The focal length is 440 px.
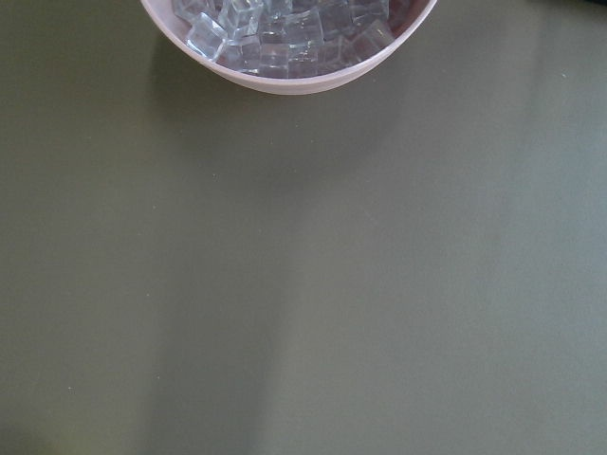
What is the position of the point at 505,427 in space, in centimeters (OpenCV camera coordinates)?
(15.0, 15.1, 32.7)

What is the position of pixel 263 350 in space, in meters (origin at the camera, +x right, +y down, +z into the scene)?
(-0.032, 0.095, 0.337)

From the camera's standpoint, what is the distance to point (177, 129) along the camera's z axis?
347 mm

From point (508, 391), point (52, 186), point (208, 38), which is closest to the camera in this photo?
point (208, 38)

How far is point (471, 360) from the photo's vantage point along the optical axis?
1.083 ft

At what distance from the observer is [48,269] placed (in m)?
0.346

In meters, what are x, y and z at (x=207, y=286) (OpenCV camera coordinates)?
(-0.076, 0.047, 0.341)

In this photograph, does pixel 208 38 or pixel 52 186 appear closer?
pixel 208 38

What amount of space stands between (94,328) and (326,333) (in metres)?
0.181

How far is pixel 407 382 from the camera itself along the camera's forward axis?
0.331m

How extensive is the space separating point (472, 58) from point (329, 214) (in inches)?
6.50

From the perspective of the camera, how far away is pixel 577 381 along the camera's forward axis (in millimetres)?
326

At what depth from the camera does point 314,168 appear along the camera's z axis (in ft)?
1.122

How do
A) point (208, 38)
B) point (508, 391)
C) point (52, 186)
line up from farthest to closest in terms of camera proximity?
point (52, 186)
point (508, 391)
point (208, 38)

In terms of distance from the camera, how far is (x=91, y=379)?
1.117ft

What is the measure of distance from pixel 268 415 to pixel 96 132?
26.0cm

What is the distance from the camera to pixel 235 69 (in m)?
0.297

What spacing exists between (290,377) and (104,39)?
0.307 m

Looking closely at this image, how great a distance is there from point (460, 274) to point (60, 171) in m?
0.324

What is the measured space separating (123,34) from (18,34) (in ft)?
0.289

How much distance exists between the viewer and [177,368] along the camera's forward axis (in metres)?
0.339

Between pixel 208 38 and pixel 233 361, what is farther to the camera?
pixel 233 361
